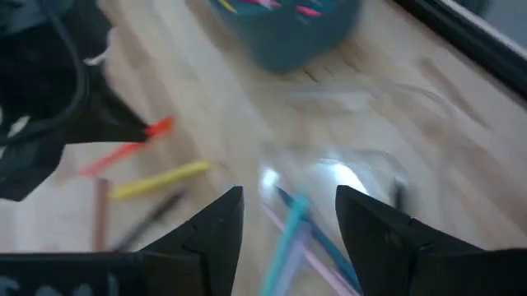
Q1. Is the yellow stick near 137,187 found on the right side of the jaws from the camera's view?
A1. no

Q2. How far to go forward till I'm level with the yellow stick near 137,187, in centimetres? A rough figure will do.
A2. 20 cm

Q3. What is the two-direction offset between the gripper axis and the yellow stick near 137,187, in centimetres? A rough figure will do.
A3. left by 17 cm / down by 11 cm

